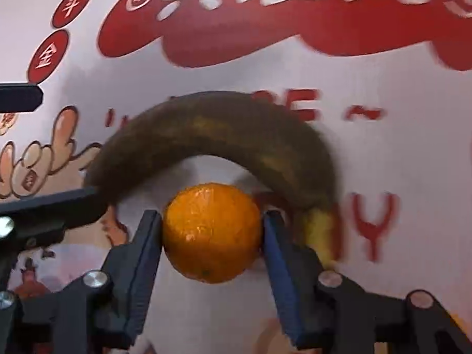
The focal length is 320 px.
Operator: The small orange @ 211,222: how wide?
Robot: 35 mm
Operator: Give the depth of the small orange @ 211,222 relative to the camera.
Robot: 104 mm
